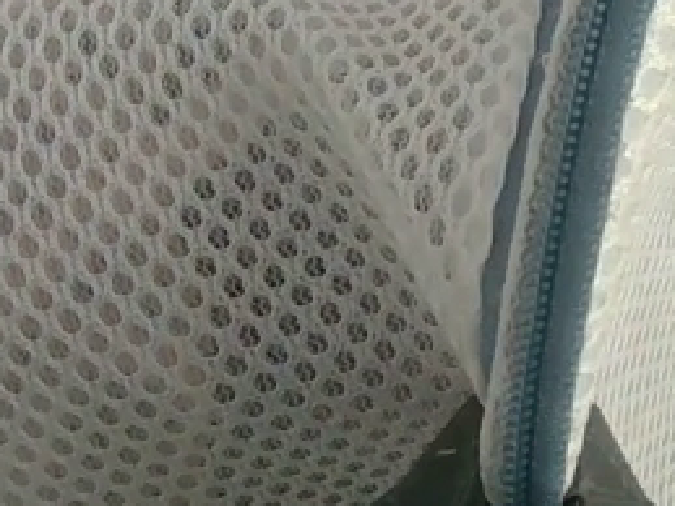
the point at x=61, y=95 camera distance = 6in
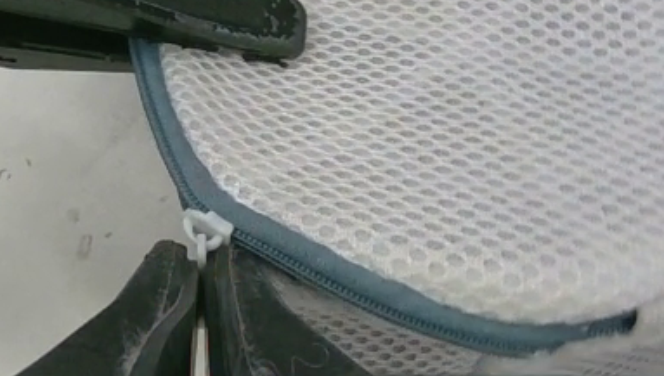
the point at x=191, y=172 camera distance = 6in
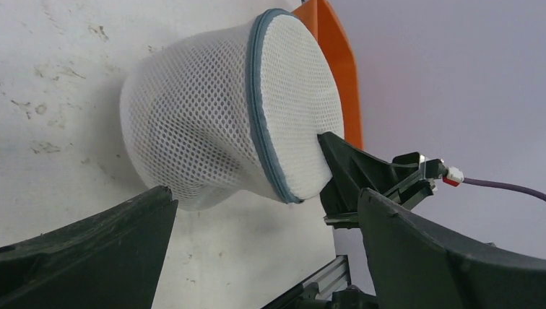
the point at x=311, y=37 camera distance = 12in
